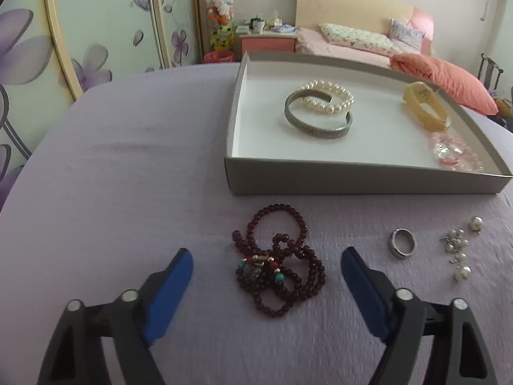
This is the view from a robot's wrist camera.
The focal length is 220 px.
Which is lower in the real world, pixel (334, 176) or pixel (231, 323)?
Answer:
pixel (231, 323)
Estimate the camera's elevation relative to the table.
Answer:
12.3 centimetres
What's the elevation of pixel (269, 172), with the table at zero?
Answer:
2.5 centimetres
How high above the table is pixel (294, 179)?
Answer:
1.9 centimetres
